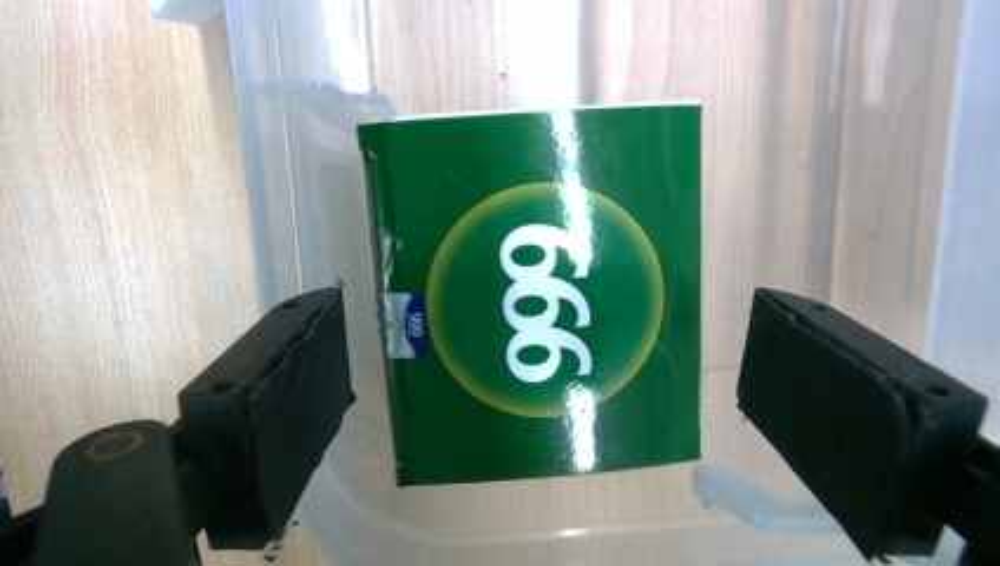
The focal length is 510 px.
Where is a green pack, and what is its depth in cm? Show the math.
Pixel: (536, 206)
Opposite edges: (528, 113), (550, 474)
Apparent size = √((550 − 528)² + (474 − 113)²) = 362 px
Physical size ≈ 8.3 cm
Depth = focal length × physical size / apparent size = 510 × 8.3 / 362 = 11.7 cm
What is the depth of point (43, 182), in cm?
17.8
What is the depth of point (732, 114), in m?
0.191
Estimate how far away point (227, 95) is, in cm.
17.8
